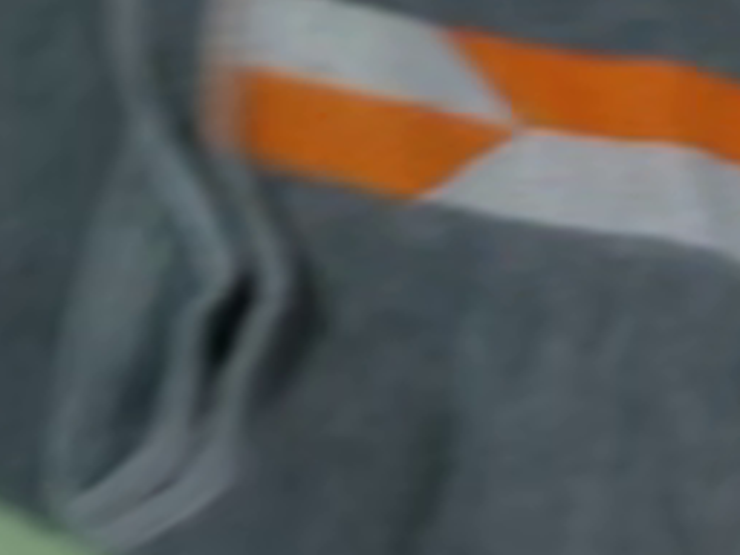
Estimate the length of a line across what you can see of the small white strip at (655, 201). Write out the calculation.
Physical size ≈ 1.6 cm
Endpoints: (647, 236), (668, 146)
Apparent size = sqrt((668 - 647)^2 + (236 - 146)^2) = 92 px
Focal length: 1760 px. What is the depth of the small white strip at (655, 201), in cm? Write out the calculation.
Distance from the camera = focal length * physical size / apparent size = 1760 * 1.6 / 92 = 30.6 cm
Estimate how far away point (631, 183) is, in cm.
30.4
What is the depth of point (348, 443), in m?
0.297
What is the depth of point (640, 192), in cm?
30.3
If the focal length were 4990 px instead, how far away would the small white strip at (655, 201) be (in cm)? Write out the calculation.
Distance from the camera = focal length * physical size / apparent size = 4990 * 1.6 / 92 = 86.8 cm
